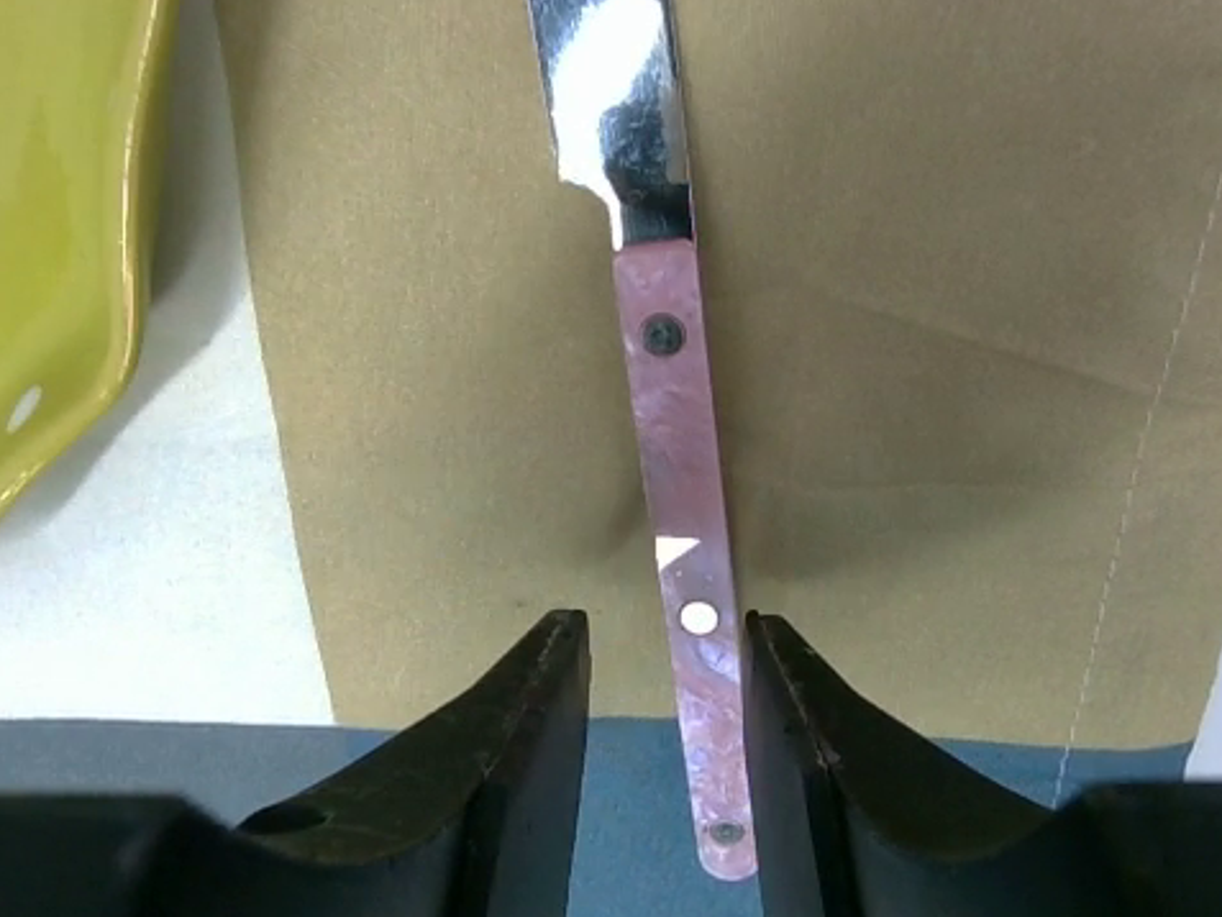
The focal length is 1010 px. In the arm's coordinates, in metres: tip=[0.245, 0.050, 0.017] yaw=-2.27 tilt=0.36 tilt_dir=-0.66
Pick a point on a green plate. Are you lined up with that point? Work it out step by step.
Green plate: pixel (14, 3)
Going straight down, the gripper lands at: (664, 597)
Offset right in the picture ≈ -0.076 m
Offset up in the picture ≈ 0.085 m
Picture right, in the arm's axes = (cos(yaw), sin(yaw)) = (cos(-2.27), sin(-2.27)) = (-0.644, -0.765)
Picture up, in the arm's axes = (-sin(yaw), cos(yaw)) = (0.765, -0.644)
Move = offset right × picture right + offset up × picture up = -0.076 × (-0.644, -0.765) + 0.085 × (0.765, -0.644) = (0.114, 0.003) m
Goal = tip + move = (0.245, 0.050) + (0.114, 0.003) = (0.359, 0.053) m
Length of the move = √(0.114² + 0.003²) = 0.114 m
Lined up (within 0.02 m)? 0.114 ≥ 0.02, so no
